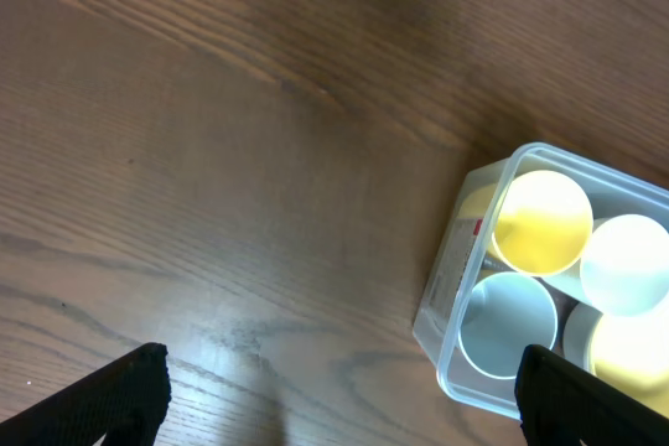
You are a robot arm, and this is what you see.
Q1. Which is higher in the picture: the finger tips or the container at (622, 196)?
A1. the container at (622, 196)

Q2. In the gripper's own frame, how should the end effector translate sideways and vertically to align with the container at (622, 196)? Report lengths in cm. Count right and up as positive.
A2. [21.4, -4.1]

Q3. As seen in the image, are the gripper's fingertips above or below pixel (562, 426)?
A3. above

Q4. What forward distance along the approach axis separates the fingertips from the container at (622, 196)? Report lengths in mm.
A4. 208

